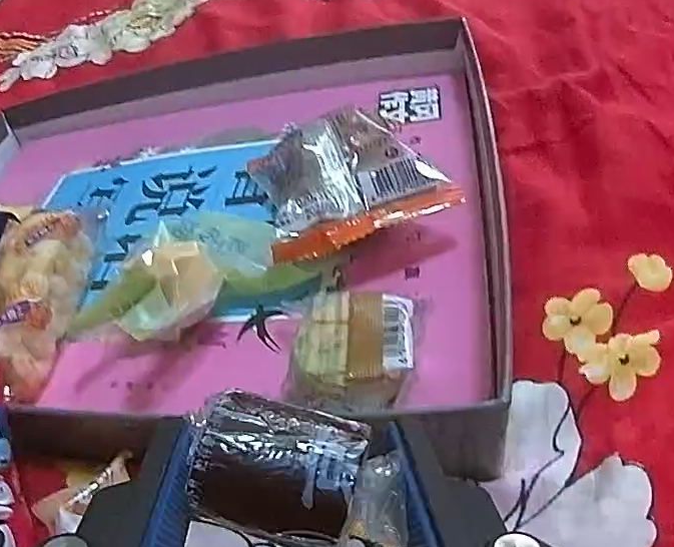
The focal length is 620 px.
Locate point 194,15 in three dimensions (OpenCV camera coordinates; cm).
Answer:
(-10.4, -19.3, 42.2)

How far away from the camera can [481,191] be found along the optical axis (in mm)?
233

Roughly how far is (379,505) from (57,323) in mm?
162

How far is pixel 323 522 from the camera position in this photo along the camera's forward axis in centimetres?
10.4

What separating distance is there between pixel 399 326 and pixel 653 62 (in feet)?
0.722

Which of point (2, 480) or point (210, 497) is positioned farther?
point (2, 480)

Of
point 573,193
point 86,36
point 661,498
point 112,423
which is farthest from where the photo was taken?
point 86,36

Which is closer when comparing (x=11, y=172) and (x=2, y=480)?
(x=2, y=480)

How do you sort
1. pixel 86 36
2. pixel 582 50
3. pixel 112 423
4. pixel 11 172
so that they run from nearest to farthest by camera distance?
pixel 112 423, pixel 582 50, pixel 11 172, pixel 86 36

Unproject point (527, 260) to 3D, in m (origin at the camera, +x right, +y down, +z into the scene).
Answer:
(0.067, -0.004, 0.208)

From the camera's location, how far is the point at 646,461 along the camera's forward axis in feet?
0.461

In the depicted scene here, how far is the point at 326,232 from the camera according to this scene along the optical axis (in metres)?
0.206

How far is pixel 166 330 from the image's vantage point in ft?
0.621

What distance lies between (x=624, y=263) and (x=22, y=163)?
13.32 inches

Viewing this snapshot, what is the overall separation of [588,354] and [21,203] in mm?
295

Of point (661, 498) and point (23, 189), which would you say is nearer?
point (661, 498)

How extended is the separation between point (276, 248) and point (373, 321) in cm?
5.1

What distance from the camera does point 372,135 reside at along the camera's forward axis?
22.1cm

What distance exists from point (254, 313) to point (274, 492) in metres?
0.115

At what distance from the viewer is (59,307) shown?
221mm

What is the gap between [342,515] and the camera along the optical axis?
10.4cm

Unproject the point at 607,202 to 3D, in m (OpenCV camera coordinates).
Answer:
(0.101, -0.026, 0.213)

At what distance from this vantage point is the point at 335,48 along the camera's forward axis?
1.013ft
